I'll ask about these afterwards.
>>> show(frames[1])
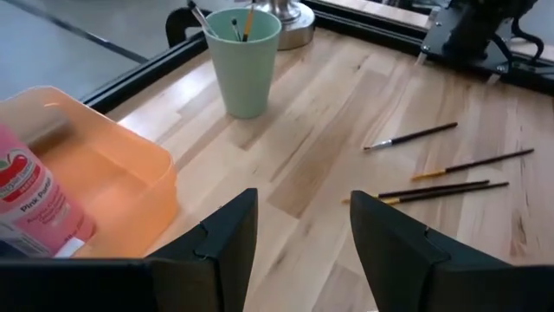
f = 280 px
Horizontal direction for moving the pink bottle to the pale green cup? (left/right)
right
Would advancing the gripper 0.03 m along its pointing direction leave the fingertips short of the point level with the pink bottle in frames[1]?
yes
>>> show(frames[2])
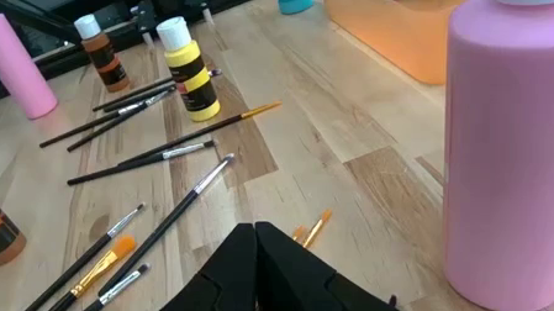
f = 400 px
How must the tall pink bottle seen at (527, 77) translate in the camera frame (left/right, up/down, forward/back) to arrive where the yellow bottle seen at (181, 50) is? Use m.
0.127 to the left / 0.081 up / 0.249 forward
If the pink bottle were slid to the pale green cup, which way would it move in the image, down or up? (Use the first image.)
up
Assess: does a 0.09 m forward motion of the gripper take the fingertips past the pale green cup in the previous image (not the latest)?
no
